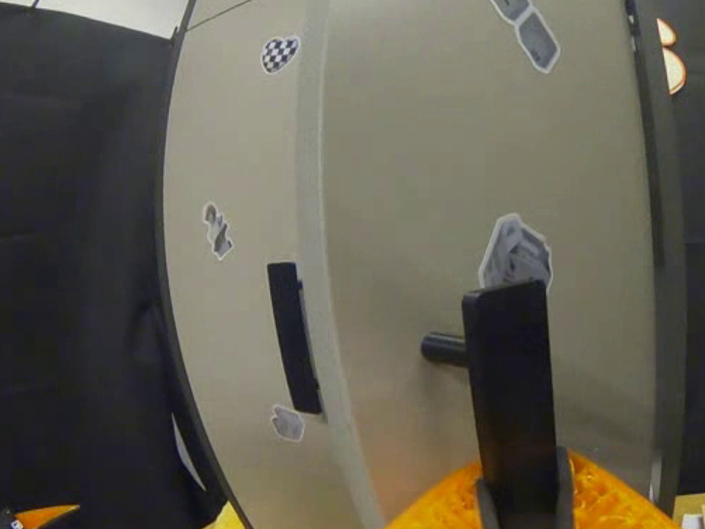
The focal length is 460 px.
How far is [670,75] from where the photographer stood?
2.024 feet

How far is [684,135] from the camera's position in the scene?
60.8 cm

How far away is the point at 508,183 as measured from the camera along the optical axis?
0.130 m

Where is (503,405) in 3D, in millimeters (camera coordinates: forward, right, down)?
(101, 35, 40)

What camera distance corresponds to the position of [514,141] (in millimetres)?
130

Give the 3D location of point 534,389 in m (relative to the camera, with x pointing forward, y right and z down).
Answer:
(0.104, 0.044, 0.036)

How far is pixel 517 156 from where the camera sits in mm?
131

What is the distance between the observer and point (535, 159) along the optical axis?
134 mm

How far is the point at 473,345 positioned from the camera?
3.89 inches

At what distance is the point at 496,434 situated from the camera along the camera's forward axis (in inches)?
3.92

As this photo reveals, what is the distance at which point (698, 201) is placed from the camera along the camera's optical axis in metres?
0.599
